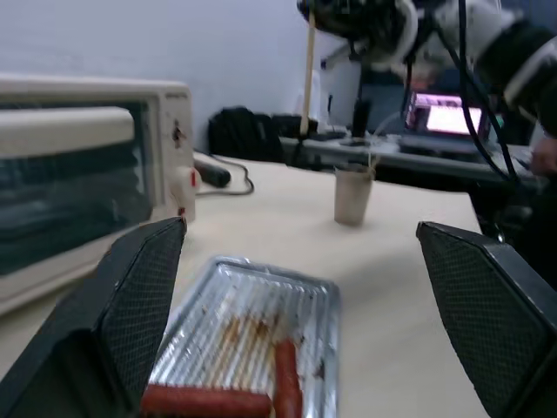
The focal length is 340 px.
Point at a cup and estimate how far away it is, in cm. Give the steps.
Pixel: (354, 178)
Edge pixels: (335, 194), (369, 195)
Span in the image = √((369 - 335)² + (195 - 194)²) = 34 px
True span ≈ 5.2 cm
Depth = focal length × true span / span in the image = 340 × 5.2 / 34 = 52.0 cm
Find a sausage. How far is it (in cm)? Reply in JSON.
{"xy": [183, 401], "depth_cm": 21.1}
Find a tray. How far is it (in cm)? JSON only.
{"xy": [242, 305], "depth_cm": 32.0}
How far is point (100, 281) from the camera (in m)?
0.06
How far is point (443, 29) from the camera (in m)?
0.34
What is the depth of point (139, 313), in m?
0.07
